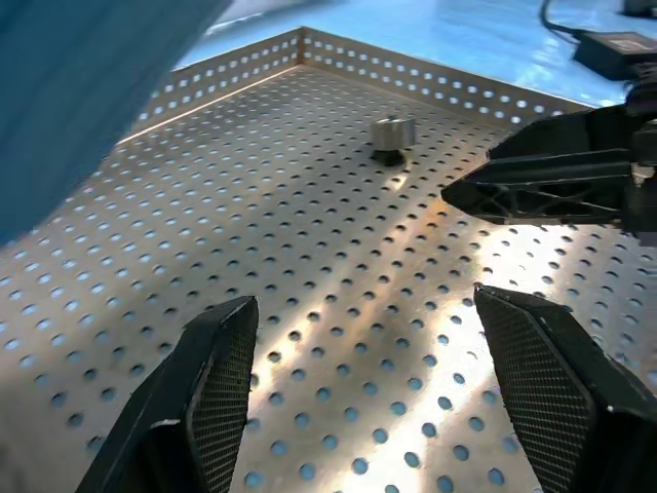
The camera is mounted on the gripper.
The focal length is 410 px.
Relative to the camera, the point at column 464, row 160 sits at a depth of 32.5 cm.
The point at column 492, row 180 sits 17.1 cm from the camera.
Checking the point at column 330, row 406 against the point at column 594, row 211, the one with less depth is the point at column 594, row 211.
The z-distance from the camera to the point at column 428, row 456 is 16.1 cm.
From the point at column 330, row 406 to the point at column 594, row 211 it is 13.2 cm.
